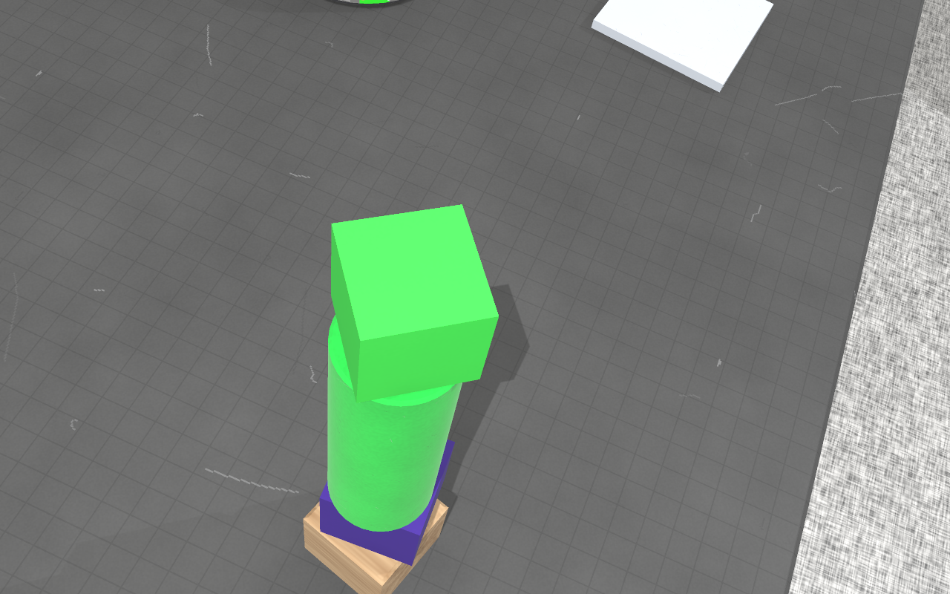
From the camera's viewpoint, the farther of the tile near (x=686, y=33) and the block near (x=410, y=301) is the tile.
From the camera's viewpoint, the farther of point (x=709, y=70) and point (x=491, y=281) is point (x=709, y=70).
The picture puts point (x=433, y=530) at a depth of 29.7cm.
